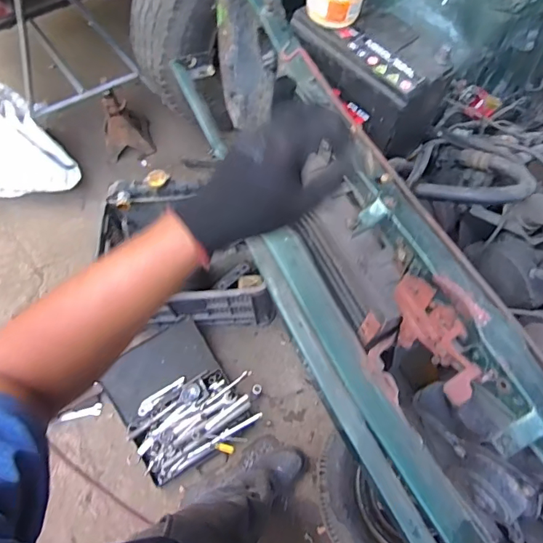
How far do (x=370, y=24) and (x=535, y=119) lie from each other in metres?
0.572

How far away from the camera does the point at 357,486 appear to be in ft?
4.138

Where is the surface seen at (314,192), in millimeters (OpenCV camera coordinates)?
(35, -65, 384)

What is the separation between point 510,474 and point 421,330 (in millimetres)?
240

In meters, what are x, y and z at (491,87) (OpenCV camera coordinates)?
(0.443, -0.370, 0.947)

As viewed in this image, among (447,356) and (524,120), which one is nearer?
(447,356)

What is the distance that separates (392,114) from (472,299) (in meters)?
0.303

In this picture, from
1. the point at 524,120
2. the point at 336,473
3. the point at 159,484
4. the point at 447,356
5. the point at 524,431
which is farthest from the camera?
the point at 159,484

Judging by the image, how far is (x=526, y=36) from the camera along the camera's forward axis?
0.846m

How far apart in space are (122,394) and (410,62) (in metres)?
1.260

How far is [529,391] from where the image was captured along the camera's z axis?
48.3cm

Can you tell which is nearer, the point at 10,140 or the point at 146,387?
the point at 146,387

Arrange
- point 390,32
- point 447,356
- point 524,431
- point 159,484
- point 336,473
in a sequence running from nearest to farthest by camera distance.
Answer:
point 524,431, point 447,356, point 390,32, point 336,473, point 159,484

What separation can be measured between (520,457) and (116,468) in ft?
4.049

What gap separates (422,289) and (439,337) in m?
0.056

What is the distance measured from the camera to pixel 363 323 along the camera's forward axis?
63.4 centimetres

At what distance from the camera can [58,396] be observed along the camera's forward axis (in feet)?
1.226

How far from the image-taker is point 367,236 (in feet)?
2.037

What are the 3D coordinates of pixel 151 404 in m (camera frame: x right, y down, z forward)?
(-0.380, 0.421, 1.486)

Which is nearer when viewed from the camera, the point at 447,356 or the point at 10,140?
the point at 447,356

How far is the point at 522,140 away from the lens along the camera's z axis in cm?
86.3

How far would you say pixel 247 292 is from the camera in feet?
4.582

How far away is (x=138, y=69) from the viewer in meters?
1.755
